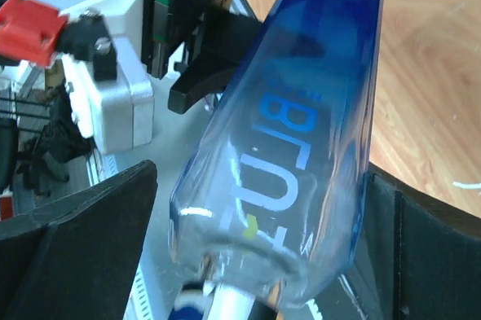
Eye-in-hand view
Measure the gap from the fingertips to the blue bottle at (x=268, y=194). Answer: approx. 3.4cm
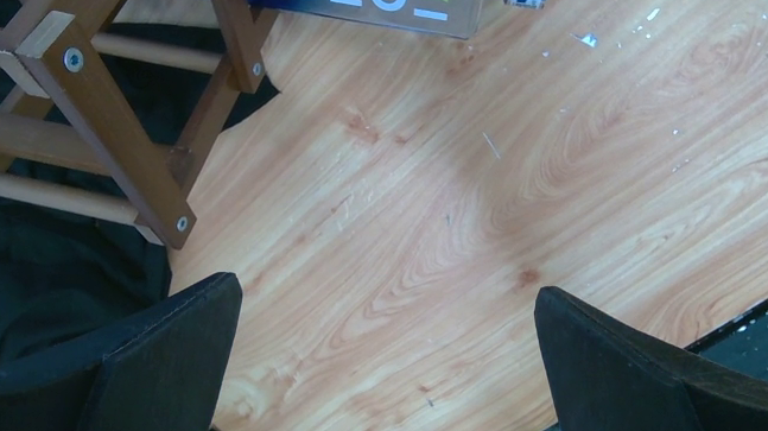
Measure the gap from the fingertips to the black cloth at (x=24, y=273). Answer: approx. 38.0cm
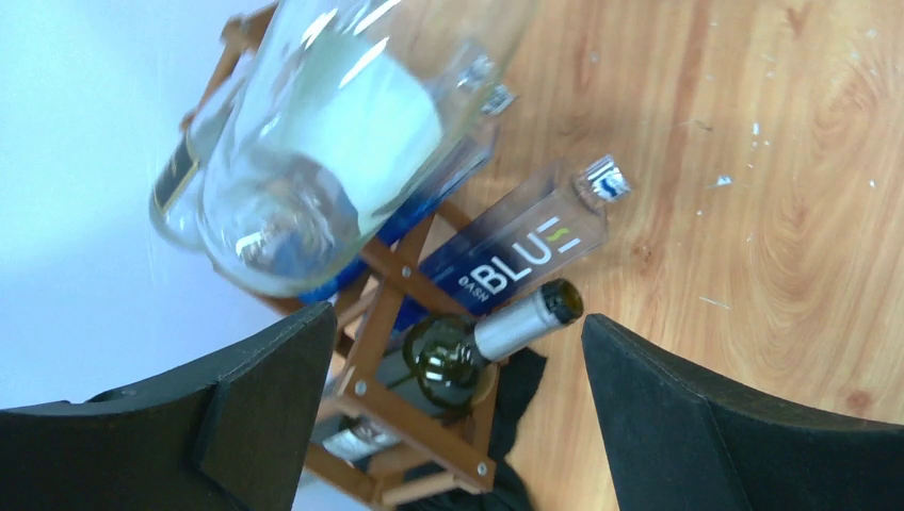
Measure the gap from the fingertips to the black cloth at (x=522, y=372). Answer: approx. 34.0cm
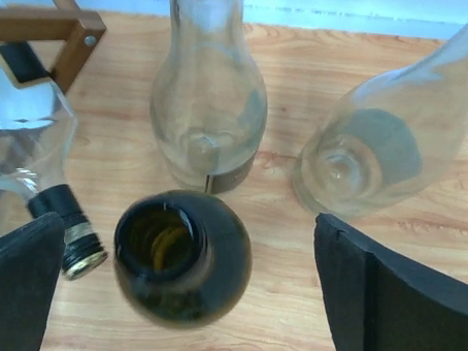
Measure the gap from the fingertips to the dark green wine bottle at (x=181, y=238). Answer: approx. 2.2cm
